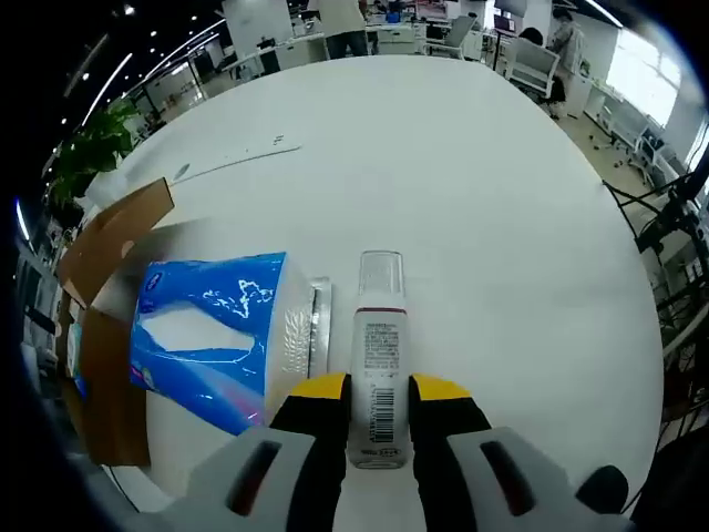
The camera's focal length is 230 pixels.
(1) Find the blue tissue pack. Give the pixel, then the depth in cm.
Solution: x=205, y=338, 8.9 centimetres
(2) Give a pixel on a bottle, and its distance along the optical axis in cm.
Solution: x=379, y=366, 10.5 centimetres
(3) Am I right that the spot at pixel x=283, y=244 is closer to the camera than the spot at pixel x=373, y=326, or not? Reply YES or NO.
Solution: NO
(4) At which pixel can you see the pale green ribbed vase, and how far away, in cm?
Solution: I can't spot any pale green ribbed vase.
(5) Estimate how far from the lens the spot at pixel x=425, y=114 is.
Solution: The depth is 26.7 centimetres.
